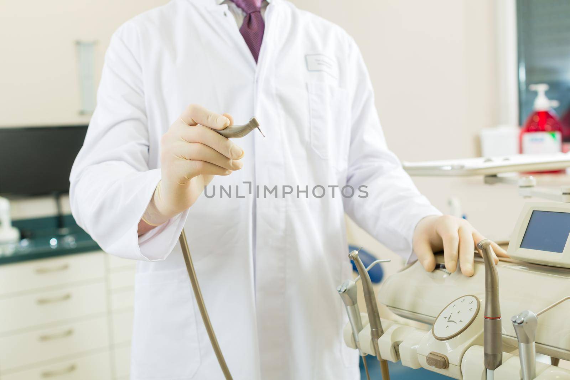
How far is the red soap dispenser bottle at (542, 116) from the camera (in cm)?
181.7
